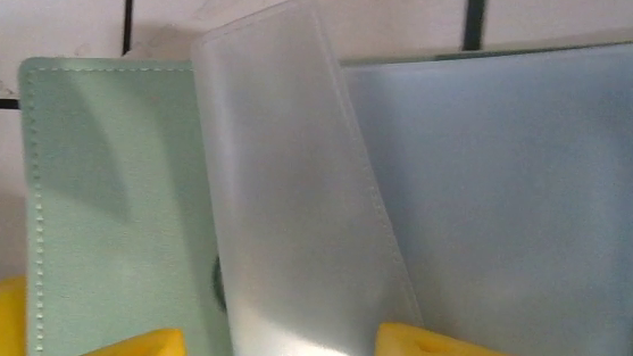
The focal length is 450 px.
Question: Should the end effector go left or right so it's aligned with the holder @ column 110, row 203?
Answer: left

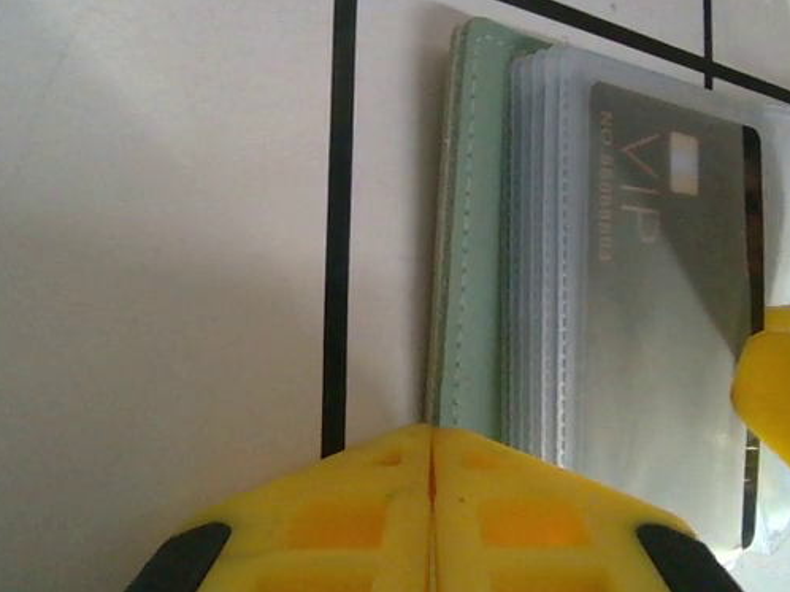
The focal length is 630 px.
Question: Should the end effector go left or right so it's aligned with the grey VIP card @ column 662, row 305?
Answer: right

